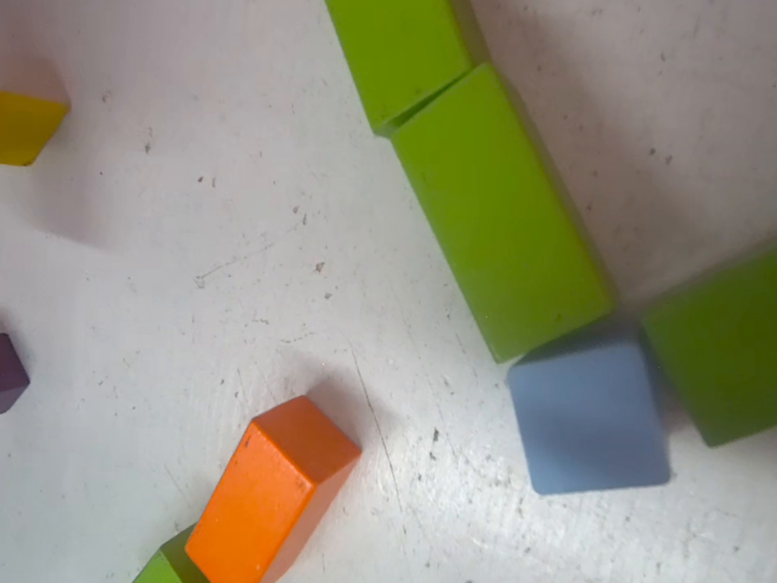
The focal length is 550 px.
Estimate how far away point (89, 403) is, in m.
0.254
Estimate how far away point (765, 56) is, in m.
0.129
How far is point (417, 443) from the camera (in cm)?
18.0
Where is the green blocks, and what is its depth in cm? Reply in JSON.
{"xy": [499, 207], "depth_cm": 13.0}
